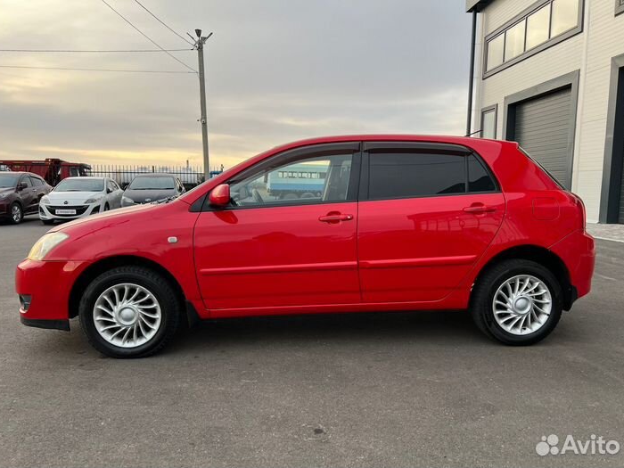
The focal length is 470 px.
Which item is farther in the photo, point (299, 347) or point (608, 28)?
point (608, 28)

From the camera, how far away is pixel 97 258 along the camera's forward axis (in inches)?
136

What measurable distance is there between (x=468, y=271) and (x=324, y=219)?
48.2 inches

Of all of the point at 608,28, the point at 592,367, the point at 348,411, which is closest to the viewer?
the point at 348,411

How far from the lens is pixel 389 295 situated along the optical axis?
3734mm

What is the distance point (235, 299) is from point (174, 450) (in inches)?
55.2

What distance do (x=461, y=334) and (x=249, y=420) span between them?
2222mm

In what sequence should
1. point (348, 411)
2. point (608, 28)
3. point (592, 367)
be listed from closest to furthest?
point (348, 411), point (592, 367), point (608, 28)

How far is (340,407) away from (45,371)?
2149 millimetres

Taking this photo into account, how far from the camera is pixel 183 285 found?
3557 millimetres

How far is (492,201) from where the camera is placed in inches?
147

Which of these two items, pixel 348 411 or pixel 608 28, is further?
pixel 608 28

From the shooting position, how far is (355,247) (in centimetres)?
360

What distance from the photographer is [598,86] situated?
12967 mm

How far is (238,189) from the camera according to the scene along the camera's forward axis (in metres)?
3.67

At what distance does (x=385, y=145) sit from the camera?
3.83 m

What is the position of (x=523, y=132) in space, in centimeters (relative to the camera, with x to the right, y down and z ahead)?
(778, -373, 1731)

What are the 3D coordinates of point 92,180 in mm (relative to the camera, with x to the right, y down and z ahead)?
(-6720, -1637, 14337)

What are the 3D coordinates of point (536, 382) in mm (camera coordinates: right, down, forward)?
(1486, 986, 3124)

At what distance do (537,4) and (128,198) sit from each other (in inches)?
572

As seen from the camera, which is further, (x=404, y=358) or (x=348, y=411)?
(x=404, y=358)

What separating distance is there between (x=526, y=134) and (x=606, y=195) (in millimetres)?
5188

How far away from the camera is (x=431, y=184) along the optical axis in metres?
3.77
